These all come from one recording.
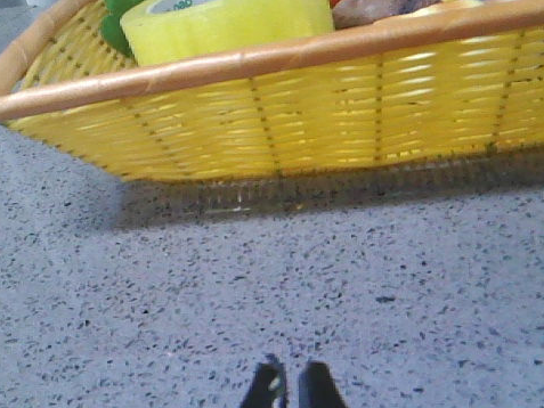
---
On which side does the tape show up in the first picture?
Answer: left
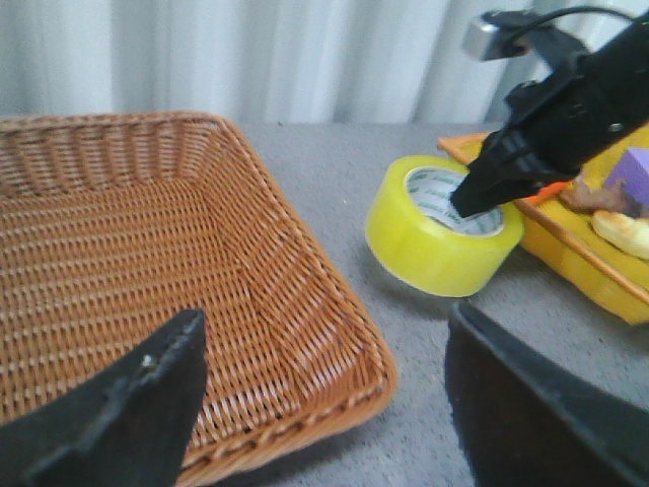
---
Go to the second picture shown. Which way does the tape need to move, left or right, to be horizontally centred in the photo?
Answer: left
